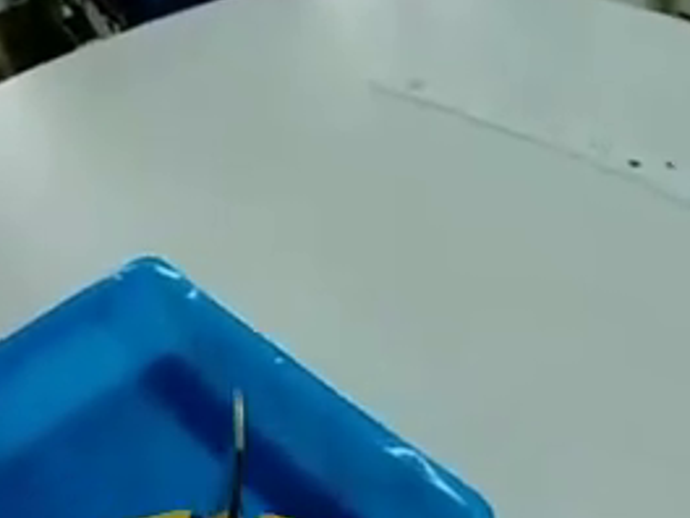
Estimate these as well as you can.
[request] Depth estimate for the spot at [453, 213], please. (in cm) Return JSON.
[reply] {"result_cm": 32.6}
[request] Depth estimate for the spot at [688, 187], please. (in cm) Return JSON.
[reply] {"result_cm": 34.6}
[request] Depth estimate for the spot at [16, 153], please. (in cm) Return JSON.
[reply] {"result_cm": 42.3}
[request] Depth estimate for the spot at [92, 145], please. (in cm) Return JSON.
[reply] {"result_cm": 41.9}
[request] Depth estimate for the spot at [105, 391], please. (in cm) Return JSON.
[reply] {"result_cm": 21.6}
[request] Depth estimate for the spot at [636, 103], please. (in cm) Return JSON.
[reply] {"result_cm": 45.3}
